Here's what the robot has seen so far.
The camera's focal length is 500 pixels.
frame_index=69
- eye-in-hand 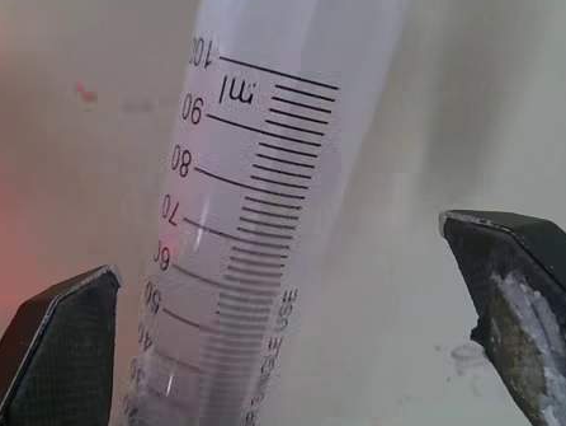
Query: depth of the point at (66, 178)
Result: 0.111 m
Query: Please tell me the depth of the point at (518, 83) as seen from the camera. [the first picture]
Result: 0.106 m
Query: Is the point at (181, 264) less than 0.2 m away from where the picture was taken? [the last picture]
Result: Yes
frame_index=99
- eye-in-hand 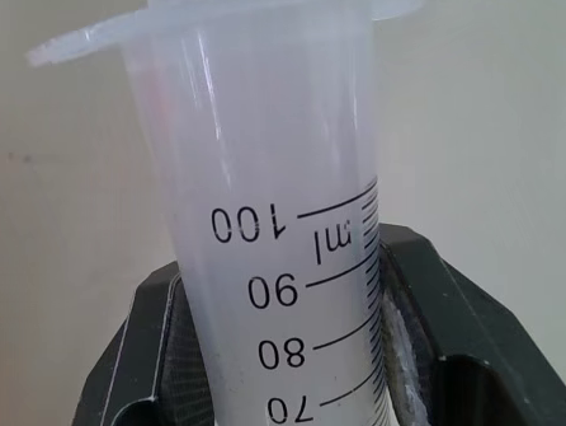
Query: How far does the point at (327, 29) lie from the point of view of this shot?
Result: 0.069 m
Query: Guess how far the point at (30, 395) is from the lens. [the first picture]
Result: 0.062 m
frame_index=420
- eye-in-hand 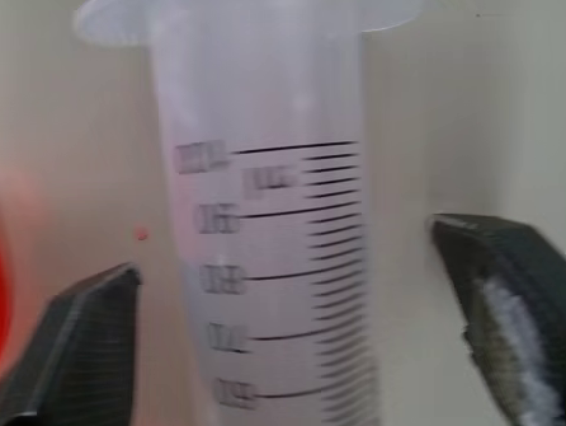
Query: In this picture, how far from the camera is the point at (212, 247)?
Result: 0.079 m
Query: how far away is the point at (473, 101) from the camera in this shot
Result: 0.103 m
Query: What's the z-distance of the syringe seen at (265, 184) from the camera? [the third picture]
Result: 0.075 m
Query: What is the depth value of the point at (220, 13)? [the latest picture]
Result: 0.082 m
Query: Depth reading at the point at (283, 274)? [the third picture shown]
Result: 0.077 m
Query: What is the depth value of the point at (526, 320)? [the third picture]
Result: 0.071 m
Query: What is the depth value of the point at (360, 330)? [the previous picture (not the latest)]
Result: 0.079 m
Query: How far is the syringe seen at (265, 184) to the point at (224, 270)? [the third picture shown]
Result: 0.015 m
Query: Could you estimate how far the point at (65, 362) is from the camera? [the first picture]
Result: 0.074 m
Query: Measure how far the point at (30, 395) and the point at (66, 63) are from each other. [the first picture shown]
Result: 0.072 m
